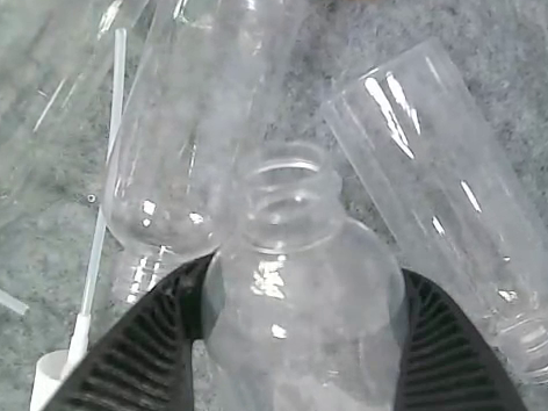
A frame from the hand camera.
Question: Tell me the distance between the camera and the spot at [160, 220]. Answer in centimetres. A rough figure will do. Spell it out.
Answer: eighteen centimetres

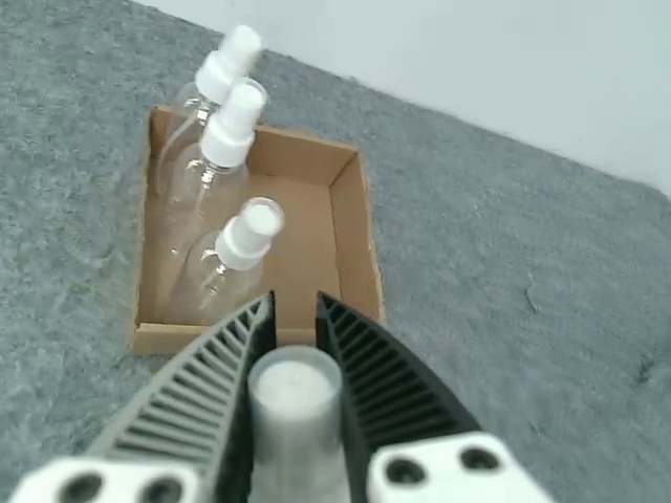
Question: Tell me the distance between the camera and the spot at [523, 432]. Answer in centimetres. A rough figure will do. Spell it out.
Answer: forty-two centimetres

